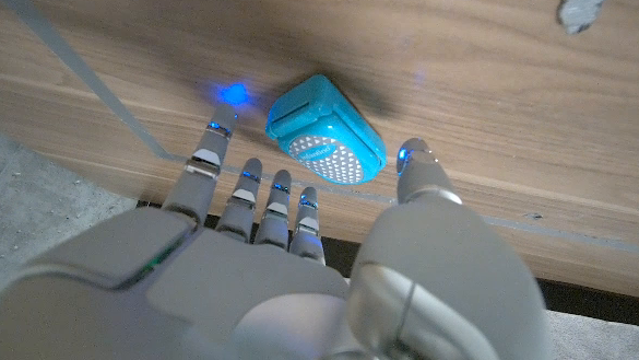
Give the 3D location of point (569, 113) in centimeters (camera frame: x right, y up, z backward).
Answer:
(14.0, 3.4, -13.8)

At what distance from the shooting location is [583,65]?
0.114 meters

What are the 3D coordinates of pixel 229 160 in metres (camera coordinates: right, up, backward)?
(-0.099, 0.020, -0.266)

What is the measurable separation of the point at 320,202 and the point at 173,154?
0.188 m

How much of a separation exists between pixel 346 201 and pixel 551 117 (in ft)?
0.678

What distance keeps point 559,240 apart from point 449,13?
341 millimetres

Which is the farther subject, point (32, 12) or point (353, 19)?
point (32, 12)

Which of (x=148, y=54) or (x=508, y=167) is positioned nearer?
(x=148, y=54)

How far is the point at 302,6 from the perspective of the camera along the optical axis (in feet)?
0.368

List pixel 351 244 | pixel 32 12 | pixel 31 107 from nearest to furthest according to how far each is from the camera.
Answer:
pixel 32 12 < pixel 31 107 < pixel 351 244

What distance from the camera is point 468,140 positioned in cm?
17.1

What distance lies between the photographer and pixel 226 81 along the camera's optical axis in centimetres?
16.2

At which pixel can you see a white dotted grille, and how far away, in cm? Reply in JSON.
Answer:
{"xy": [331, 161], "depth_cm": 16.0}

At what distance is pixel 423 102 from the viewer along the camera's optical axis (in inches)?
5.85

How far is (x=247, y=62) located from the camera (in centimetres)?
14.6

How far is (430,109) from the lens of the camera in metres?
0.153

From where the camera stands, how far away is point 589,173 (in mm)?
181

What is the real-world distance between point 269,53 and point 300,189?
0.185 m
